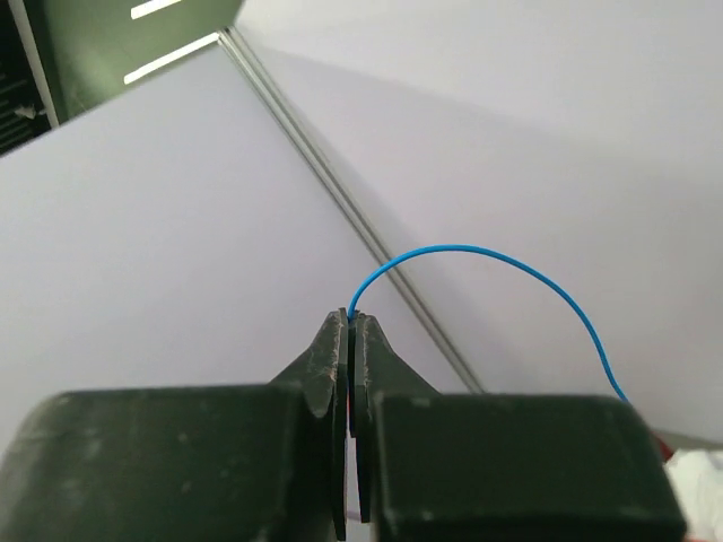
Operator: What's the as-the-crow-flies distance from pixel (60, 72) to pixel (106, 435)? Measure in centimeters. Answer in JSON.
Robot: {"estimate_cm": 321.1}
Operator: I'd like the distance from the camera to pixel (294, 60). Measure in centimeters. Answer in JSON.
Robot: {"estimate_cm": 73.1}
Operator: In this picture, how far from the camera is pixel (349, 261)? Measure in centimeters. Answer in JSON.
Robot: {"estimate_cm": 90.4}
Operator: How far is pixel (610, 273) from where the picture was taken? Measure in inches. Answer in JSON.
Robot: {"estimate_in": 22.6}
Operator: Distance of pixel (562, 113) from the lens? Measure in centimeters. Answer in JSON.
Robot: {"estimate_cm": 48.3}
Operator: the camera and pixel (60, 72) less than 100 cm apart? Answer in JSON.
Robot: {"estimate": false}
